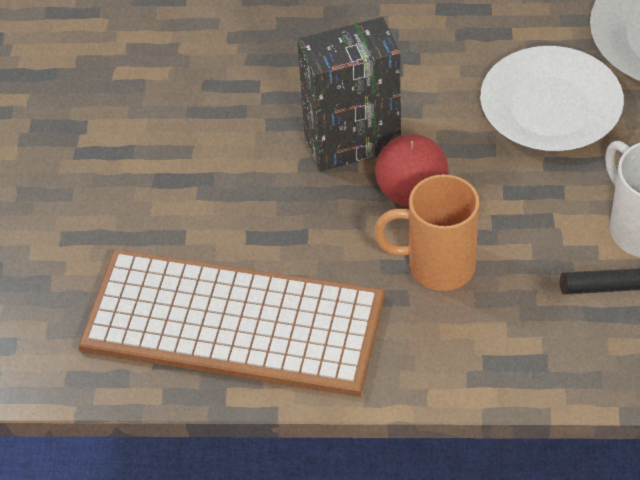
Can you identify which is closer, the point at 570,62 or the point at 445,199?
the point at 445,199

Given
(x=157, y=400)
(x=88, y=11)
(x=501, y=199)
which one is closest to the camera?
(x=157, y=400)

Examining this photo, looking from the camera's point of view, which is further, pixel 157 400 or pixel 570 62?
pixel 570 62

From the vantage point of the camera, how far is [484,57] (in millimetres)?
2000

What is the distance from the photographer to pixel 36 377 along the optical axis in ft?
5.729

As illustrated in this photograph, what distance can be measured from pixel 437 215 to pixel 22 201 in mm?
471

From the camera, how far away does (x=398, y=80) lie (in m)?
1.823

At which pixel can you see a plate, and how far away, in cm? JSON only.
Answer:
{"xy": [552, 98], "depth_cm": 194.9}

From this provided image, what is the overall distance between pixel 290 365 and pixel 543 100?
1.537 feet

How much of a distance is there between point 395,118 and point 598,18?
31.2 centimetres

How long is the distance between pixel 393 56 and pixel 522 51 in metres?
0.246

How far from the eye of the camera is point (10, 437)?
2.509 metres

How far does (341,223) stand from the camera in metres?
1.854

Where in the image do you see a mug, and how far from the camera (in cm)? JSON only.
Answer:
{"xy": [435, 245], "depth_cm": 173.2}

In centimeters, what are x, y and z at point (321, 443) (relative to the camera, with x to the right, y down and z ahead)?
(0.2, 30.1, 248.0)

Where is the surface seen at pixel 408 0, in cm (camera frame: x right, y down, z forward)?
(10.9, -29.4, 206.4)

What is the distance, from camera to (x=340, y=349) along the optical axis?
1.731 m

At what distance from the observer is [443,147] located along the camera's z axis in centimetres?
191.6

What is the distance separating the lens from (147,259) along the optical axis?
181.4 cm
